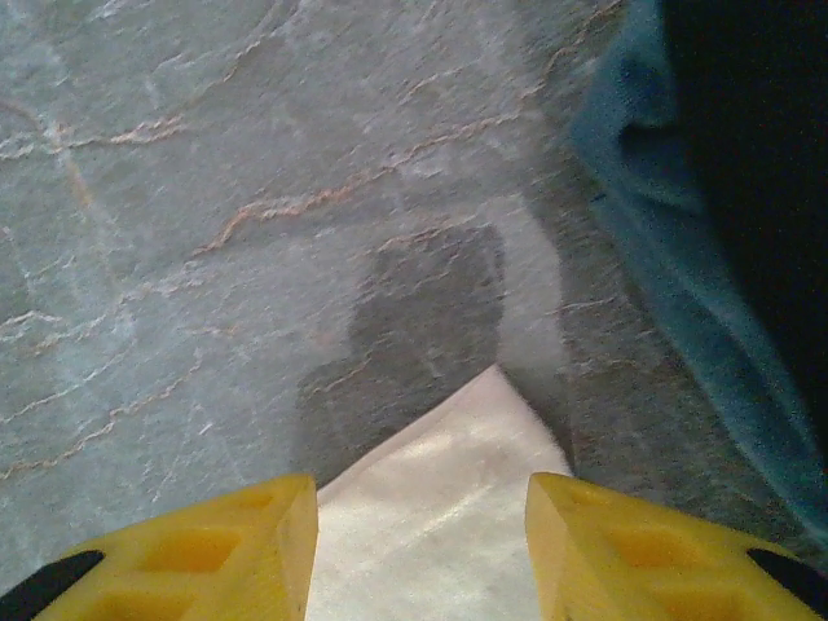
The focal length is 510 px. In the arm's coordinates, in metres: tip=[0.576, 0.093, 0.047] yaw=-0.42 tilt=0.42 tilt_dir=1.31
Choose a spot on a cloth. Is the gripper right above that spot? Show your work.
Cloth: at (423, 537)
Where the gripper would land: (428, 455)
Gap right in the picture ≈ -0.001 m
Gap up in the picture ≈ -0.020 m
Picture right, in the arm's axes = (cos(yaw), sin(yaw)) = (cos(-0.42), sin(-0.42)) = (0.913, -0.408)
Picture up, in the arm's axes = (-sin(yaw), cos(yaw)) = (0.408, 0.913)
Move = gap right × picture right + gap up × picture up = -0.001 × (0.913, -0.408) + (-0.020) × (0.408, 0.913) = (-0.009, -0.018) m
Target = tip + move = (0.576, 0.093) + (-0.009, -0.018) = (0.567, 0.075) m
Distance to move = √((-0.009)² + (-0.018)²) = 0.02012 m
Lined up (within 0.02 m)? 0.02012 ≥ 0.02, so no
